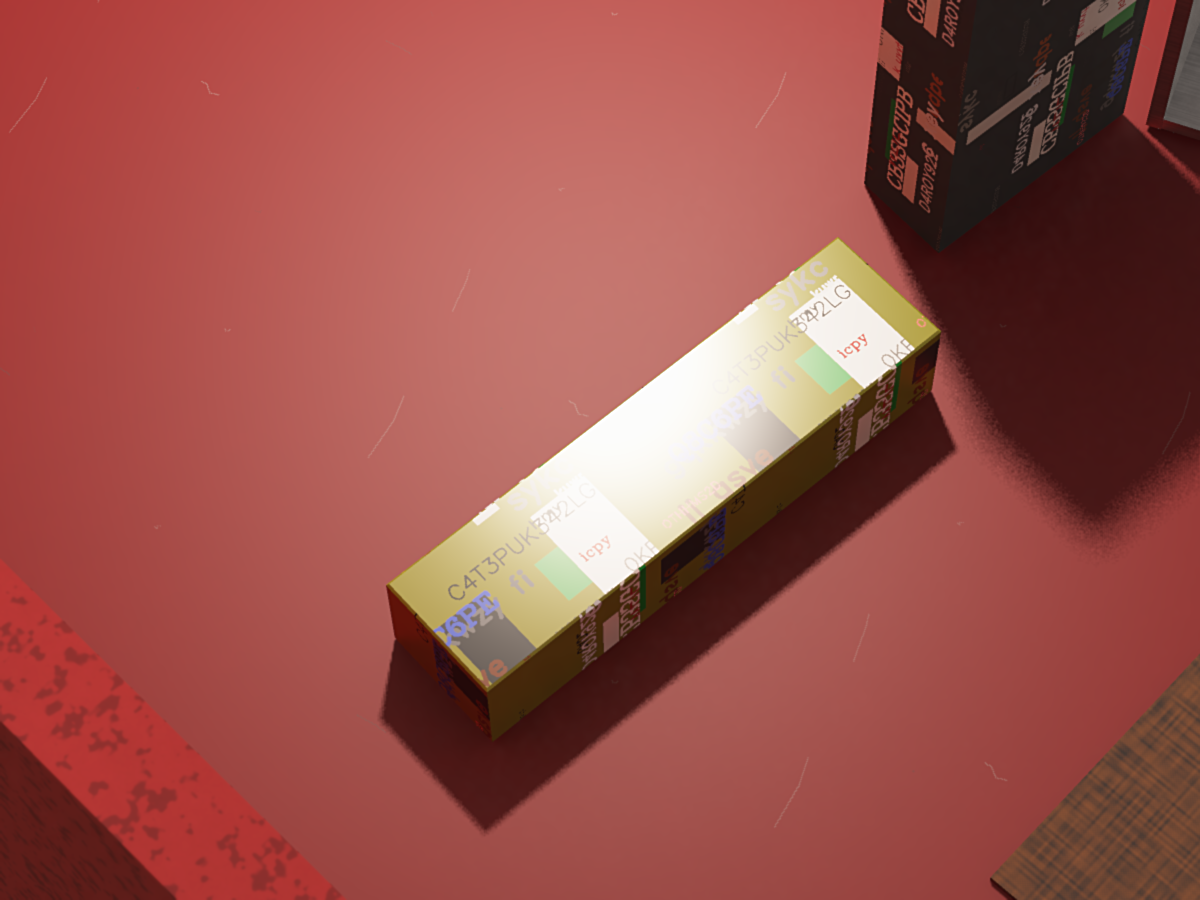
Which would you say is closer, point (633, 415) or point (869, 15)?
point (633, 415)

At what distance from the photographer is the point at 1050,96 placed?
3.337 feet

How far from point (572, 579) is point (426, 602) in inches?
1.77

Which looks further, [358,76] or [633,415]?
[358,76]

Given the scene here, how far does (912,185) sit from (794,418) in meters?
0.107

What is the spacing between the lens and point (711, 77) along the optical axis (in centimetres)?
108.4

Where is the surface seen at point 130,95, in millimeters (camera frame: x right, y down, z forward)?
(-164, -124, 1084)

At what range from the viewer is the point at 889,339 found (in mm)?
987

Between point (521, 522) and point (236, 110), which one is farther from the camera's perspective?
point (236, 110)

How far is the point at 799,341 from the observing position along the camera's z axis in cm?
98.7

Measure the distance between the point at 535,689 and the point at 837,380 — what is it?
13.6 centimetres

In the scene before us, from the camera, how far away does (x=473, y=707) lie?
0.956m

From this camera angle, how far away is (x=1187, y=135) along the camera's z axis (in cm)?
106.6

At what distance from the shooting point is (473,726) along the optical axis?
0.967 metres

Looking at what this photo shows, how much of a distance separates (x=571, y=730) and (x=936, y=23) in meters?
0.245

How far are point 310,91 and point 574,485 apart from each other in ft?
0.669

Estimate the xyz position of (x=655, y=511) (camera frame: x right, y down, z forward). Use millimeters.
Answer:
(17, 19, 959)

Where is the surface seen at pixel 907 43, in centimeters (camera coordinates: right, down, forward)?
(9.6, -12.7, 97.6)

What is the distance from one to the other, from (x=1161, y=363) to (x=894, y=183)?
0.107 meters

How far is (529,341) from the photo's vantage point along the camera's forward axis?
3.392 ft

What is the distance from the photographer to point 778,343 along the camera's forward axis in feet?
3.238
